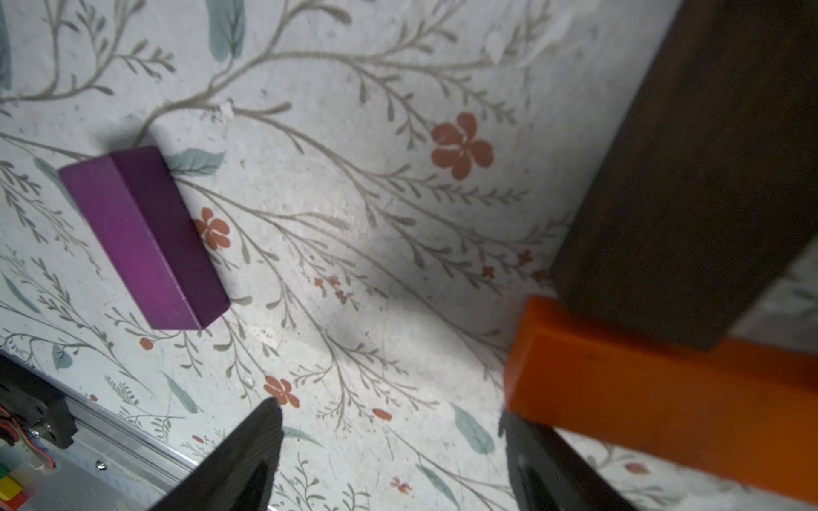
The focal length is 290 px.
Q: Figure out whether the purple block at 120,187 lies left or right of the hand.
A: left
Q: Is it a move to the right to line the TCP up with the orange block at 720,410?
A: Yes.
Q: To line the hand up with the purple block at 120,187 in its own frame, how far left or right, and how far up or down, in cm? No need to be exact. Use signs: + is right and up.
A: -8, 7
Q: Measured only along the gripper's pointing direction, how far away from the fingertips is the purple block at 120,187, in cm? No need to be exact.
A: 2
